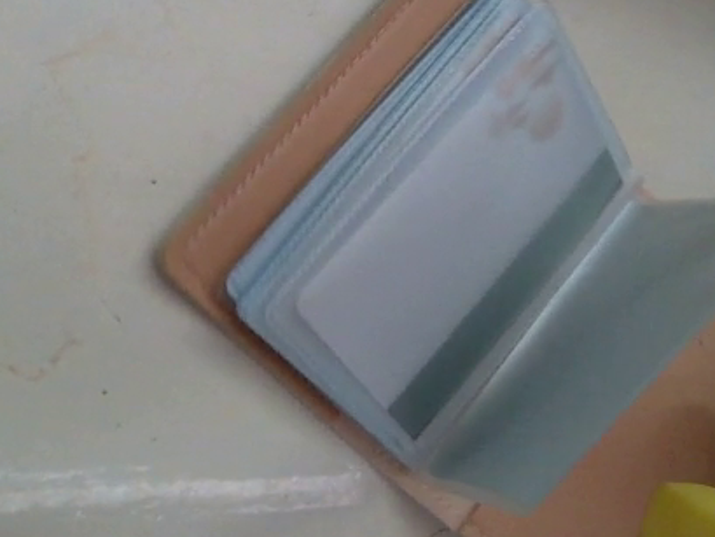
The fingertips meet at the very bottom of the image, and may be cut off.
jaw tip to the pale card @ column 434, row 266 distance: 7.6 centimeters.
